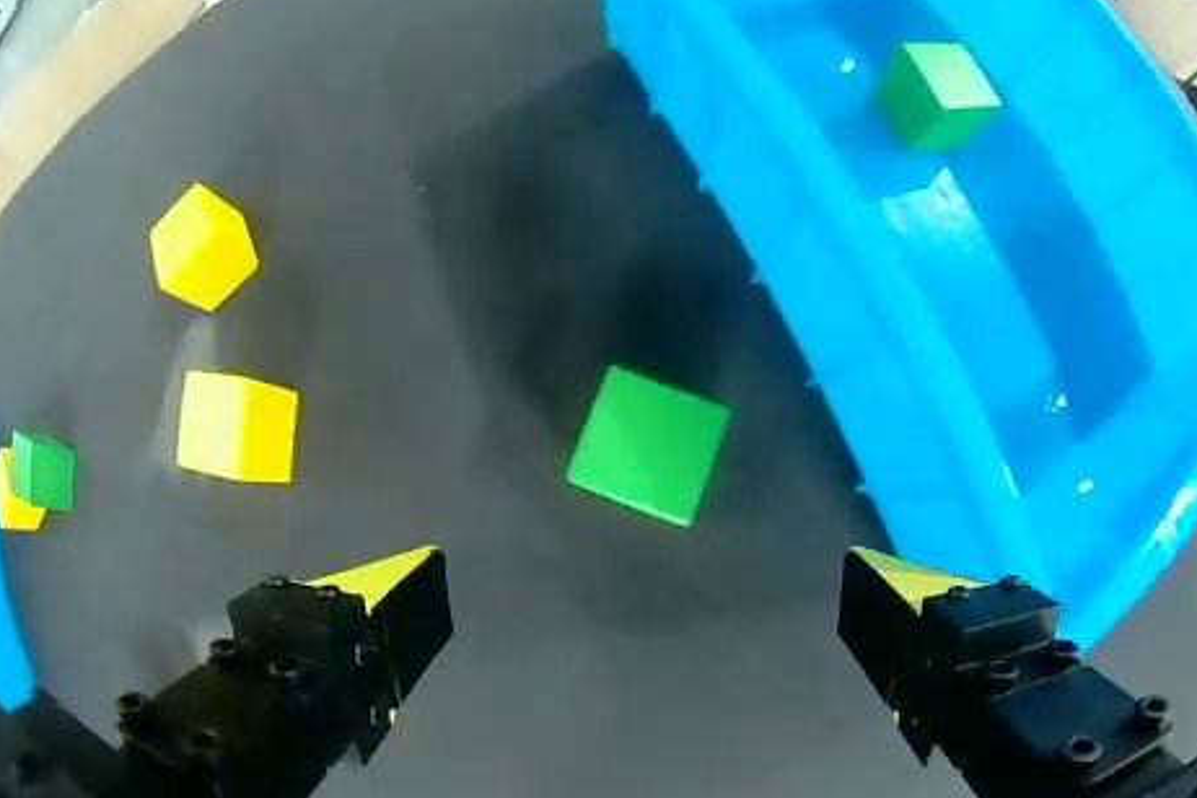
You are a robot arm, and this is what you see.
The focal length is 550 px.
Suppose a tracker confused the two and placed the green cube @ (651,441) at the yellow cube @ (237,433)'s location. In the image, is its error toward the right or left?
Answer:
left
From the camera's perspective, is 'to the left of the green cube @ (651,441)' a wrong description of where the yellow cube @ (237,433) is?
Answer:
no
